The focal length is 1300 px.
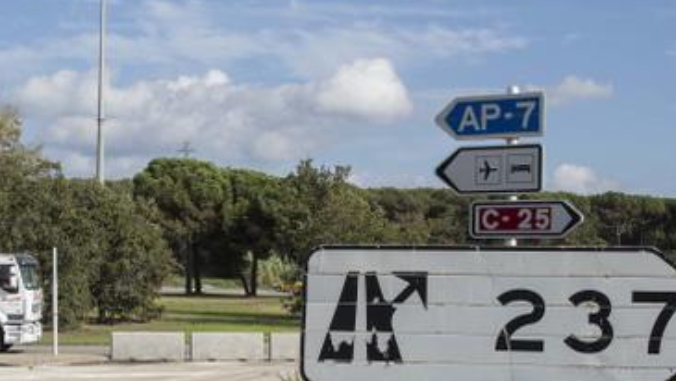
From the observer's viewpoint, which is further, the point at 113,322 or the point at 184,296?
the point at 184,296

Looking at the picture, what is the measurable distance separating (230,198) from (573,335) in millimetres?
73199

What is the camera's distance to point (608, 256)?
22.9 ft

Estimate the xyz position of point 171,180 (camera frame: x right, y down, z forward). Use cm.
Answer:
(-1026, -62, 8008)

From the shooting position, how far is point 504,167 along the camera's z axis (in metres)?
9.09

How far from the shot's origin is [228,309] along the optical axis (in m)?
58.0

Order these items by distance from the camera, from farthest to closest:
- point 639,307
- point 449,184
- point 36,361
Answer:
point 36,361 > point 449,184 > point 639,307

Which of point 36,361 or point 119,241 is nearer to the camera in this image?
point 36,361

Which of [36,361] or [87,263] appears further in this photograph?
[87,263]

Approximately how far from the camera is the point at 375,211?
47.4 metres

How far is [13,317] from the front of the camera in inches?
1343

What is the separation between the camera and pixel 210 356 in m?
31.1

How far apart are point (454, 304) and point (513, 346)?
1.34 ft

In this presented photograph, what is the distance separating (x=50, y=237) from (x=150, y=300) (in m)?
4.90

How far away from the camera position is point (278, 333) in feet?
105

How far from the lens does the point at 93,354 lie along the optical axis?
32.5 m

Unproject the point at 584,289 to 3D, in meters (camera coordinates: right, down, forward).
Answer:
(1.33, 0.54, 7.01)

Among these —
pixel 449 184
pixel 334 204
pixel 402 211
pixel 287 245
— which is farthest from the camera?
pixel 402 211

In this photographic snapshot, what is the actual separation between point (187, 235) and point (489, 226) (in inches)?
2790

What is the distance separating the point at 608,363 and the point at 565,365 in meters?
0.23

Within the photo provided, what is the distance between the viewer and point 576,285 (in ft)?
23.1

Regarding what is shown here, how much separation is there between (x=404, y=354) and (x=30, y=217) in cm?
3868

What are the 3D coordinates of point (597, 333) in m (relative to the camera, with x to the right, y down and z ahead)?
(1.39, 0.77, 6.95)
